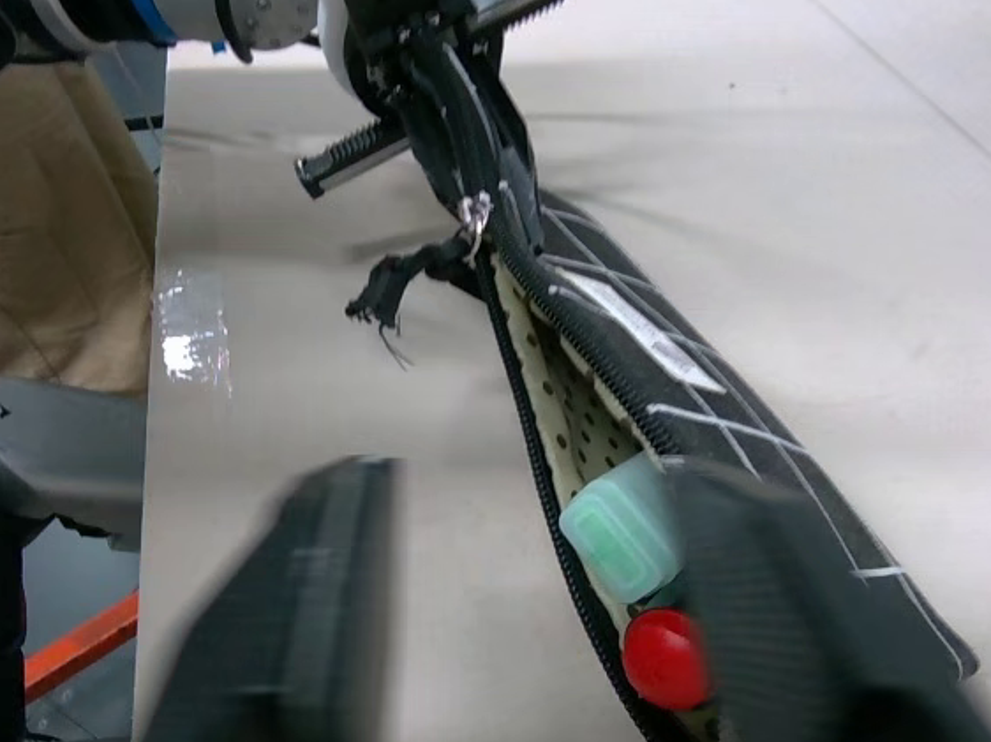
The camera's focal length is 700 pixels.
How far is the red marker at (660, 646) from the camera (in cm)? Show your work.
Physical size ≈ 1.7 cm
Edge pixels: (654, 611), (673, 711)
Size in the image = √((673 - 654)² + (711 - 611)²) = 102 px
Depth = focal length · physical size / size in the image = 700 · 1.7 / 102 = 11.7 cm
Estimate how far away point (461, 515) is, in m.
0.232
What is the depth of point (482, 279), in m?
0.177
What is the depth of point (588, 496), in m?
0.134
